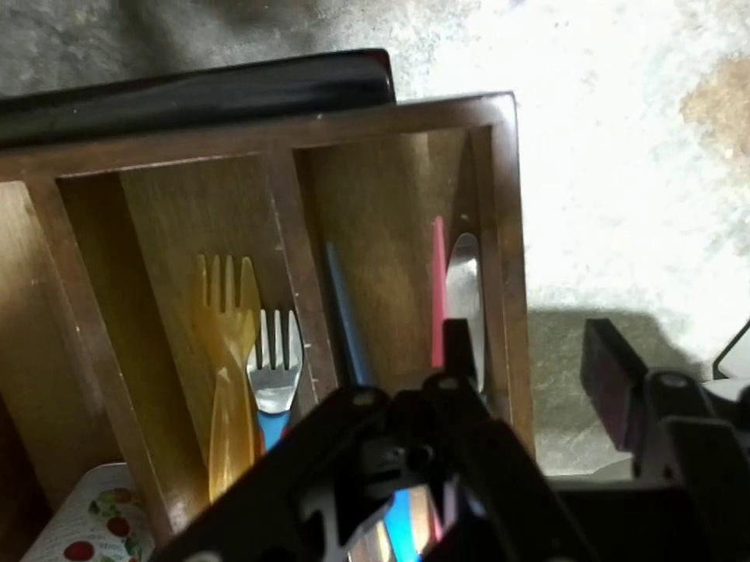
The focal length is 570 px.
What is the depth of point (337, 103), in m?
0.206
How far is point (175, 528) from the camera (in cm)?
21.9
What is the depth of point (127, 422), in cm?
20.0
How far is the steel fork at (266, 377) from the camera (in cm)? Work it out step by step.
Physical span ≈ 2.1 cm
Edge pixels: (246, 372), (296, 385)
Apparent span = √((296 - 246)² + (385 - 372)²) = 52 px
Depth = focal length · physical span / apparent span = 570 · 2.1 / 52 = 23.0 cm
